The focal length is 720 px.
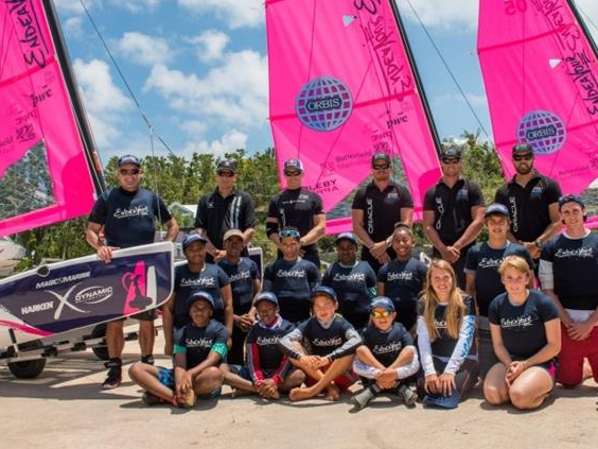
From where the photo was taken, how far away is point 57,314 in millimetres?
6864

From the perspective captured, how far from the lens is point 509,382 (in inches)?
199

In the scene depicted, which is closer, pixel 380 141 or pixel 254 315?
pixel 254 315

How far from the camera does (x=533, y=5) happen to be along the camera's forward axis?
10.8m

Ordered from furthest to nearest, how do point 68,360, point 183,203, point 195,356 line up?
point 183,203 → point 68,360 → point 195,356

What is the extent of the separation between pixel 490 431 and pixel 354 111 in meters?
5.95

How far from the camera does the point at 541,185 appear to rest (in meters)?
6.35

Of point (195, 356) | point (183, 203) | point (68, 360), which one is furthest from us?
point (183, 203)

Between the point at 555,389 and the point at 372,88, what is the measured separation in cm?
537

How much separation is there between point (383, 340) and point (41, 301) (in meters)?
3.35

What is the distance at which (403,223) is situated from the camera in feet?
21.6

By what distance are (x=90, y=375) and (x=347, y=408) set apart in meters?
3.54

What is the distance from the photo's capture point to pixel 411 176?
31.6 feet

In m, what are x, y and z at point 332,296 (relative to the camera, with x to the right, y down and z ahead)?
(0.27, 0.57, 5.77)

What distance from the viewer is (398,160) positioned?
9.66 metres

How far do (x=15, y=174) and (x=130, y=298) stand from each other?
9.34 feet

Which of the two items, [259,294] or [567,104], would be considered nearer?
[259,294]

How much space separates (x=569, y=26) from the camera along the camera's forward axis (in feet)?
34.6

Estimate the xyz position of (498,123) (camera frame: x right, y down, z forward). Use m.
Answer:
(3.09, -1.56, 11.07)

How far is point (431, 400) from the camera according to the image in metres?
5.23

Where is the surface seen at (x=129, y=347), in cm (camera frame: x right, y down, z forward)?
(-227, 165, 984)

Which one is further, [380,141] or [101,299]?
[380,141]

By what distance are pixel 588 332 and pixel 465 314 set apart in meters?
0.92
